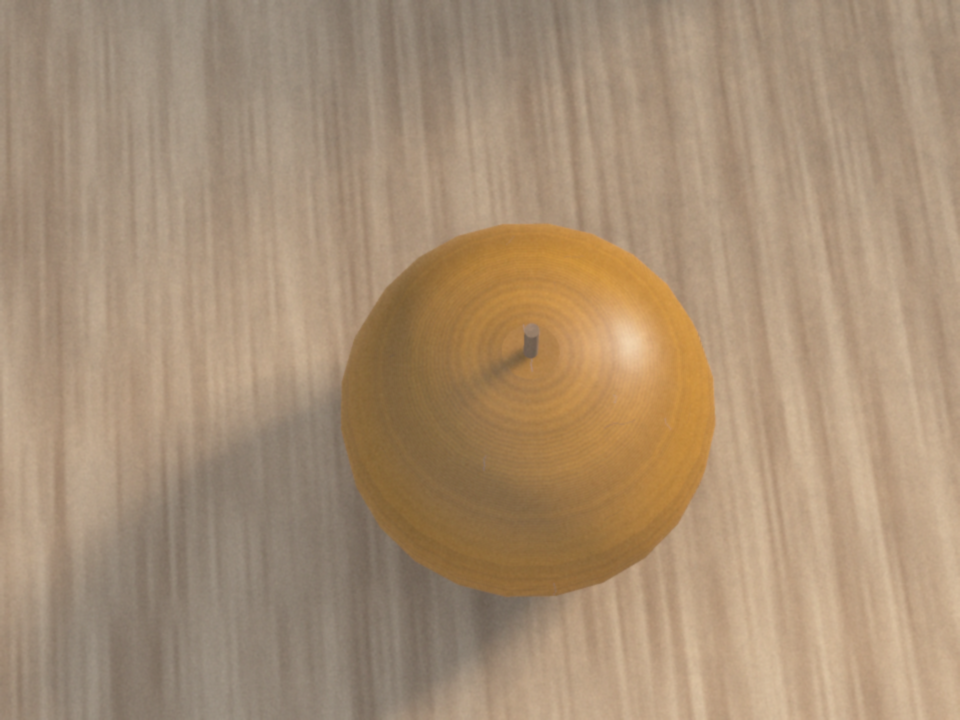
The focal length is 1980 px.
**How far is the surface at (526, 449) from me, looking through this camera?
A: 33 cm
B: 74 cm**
A

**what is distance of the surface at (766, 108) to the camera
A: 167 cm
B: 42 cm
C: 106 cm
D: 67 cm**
B

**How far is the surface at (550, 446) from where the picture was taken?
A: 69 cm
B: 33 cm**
B

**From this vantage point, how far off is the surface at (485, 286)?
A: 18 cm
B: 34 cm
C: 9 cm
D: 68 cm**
B

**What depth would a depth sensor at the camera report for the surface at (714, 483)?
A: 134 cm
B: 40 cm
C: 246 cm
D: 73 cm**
B

